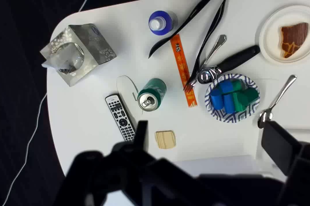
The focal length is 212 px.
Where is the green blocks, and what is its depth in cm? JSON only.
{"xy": [241, 100], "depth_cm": 57.6}
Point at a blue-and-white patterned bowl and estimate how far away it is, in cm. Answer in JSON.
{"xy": [229, 117], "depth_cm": 63.3}
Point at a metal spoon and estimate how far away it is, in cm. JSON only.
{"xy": [276, 100], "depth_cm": 62.6}
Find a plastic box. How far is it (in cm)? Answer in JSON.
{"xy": [221, 165], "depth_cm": 71.0}
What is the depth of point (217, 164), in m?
0.716
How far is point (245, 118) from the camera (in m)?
0.624
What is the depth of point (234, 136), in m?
0.691
